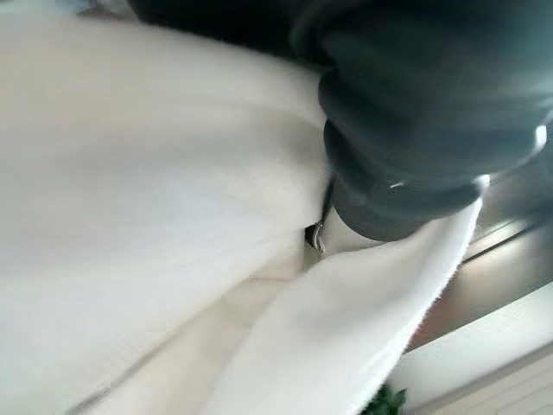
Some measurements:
What distance is the spot at (65, 78) from the camera at? Answer: 2.5 in
How long would a straight line from the spot at (131, 23) to the spot at (100, 239) be? Answer: 2.2 in
What is the depth value of the spot at (100, 239)? Answer: 3.0 in
Say whether the spot at (390, 208) is located less than 3.9 in from the camera that shot this. (yes/no) Answer: yes
How far does the camera sit from the spot at (103, 105)? Answer: 2.7 in
